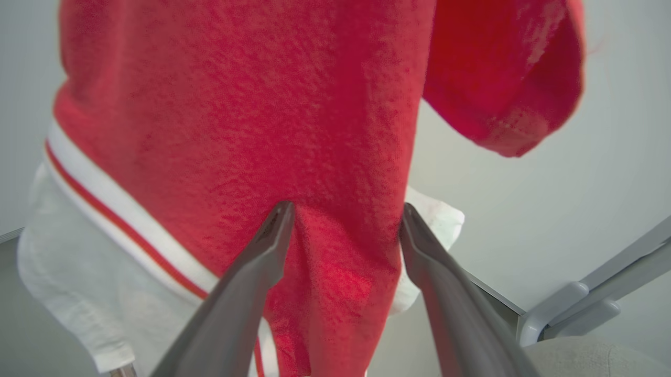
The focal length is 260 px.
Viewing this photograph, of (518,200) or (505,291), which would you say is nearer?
(518,200)

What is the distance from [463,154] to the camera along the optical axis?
1.891 feet

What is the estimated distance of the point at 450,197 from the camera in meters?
0.633

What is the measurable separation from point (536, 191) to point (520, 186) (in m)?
0.031

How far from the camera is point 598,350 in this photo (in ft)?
1.054

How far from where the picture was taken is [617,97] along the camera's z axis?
393 millimetres

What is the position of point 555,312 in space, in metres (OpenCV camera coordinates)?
(0.513, 0.247, 0.578)

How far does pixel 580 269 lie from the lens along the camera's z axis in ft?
1.730

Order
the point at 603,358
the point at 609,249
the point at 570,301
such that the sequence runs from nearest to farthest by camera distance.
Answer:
the point at 603,358 → the point at 609,249 → the point at 570,301

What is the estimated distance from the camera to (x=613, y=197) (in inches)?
17.67

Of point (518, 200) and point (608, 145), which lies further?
point (518, 200)

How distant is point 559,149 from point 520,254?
9.88 inches

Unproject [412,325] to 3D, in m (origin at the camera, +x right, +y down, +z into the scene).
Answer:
(0.189, 0.295, 0.634)

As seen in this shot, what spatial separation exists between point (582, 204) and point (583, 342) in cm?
27.3

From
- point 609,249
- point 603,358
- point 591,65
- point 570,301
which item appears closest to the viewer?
point 603,358

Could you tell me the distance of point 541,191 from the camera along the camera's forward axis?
51.5 centimetres

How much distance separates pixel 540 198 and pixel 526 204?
29mm

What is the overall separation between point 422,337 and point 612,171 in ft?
1.679

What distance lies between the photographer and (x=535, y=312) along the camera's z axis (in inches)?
23.98

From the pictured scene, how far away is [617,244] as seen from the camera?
47.1cm

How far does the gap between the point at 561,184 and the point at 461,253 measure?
0.275 m

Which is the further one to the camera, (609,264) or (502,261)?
(502,261)

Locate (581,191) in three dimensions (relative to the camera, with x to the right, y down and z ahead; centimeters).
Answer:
(47.3, -3.2, 47.6)
